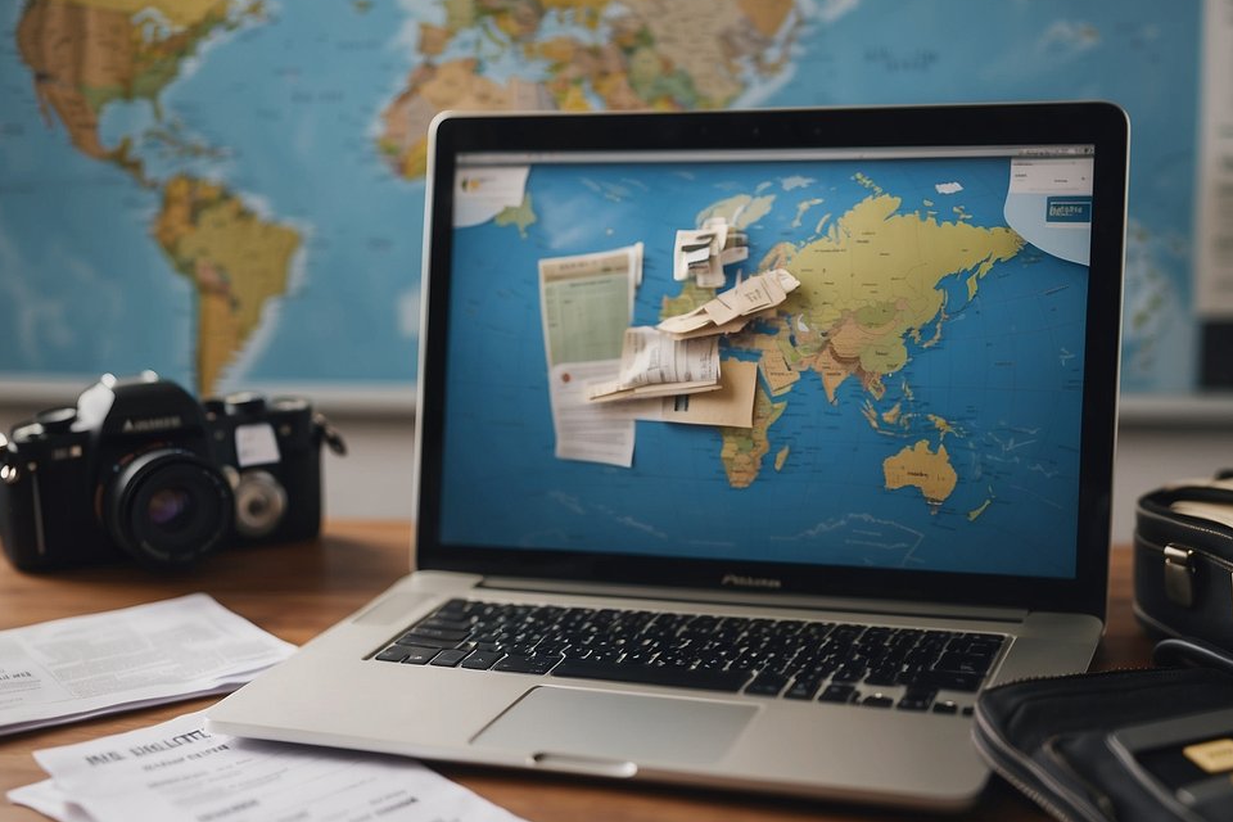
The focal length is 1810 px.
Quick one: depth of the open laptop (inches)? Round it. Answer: 33 inches
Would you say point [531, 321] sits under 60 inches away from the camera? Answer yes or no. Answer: Yes
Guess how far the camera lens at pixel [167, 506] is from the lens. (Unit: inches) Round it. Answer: 37 inches
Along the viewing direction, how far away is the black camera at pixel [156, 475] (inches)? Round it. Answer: 36 inches
